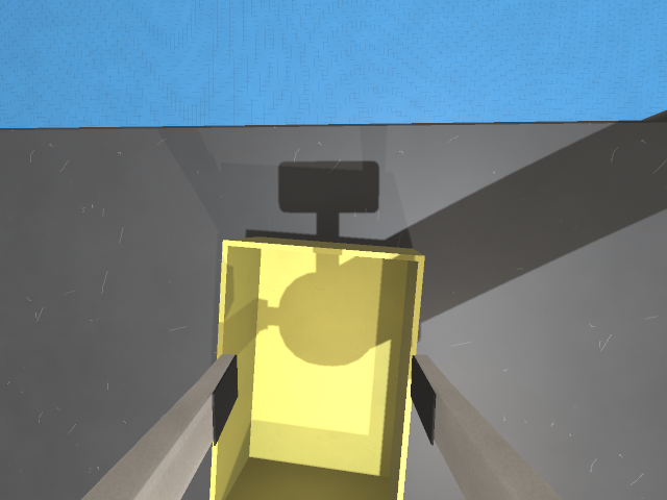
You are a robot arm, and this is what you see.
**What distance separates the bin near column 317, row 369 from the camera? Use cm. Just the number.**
25.3

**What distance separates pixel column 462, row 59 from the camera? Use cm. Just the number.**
89.4

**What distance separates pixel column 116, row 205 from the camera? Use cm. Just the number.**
26.6

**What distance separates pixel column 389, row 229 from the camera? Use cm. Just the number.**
24.5

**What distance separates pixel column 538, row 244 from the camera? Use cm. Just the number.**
23.4

